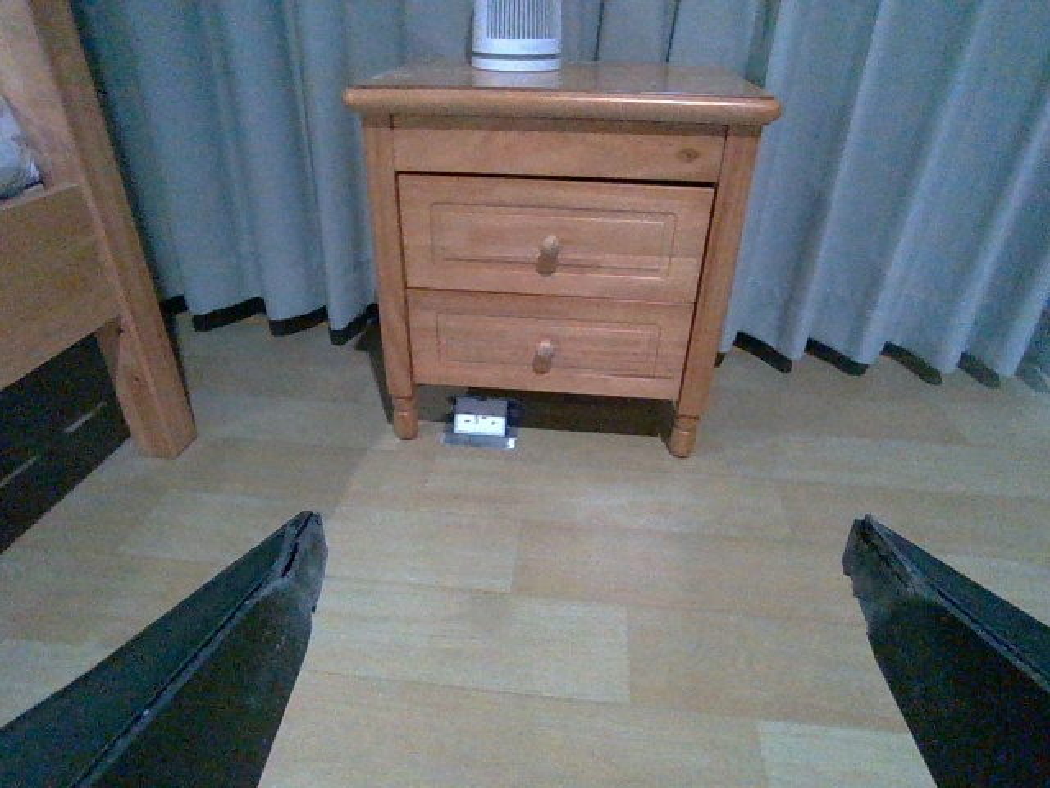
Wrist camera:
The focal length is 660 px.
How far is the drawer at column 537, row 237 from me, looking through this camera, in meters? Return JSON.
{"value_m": 0.801}

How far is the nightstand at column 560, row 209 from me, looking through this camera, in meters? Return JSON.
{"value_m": 0.782}

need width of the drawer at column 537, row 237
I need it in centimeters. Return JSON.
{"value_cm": 13.8}

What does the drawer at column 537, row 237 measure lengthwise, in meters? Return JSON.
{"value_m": 0.364}

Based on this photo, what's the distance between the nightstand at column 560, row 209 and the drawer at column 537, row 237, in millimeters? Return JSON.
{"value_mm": 44}

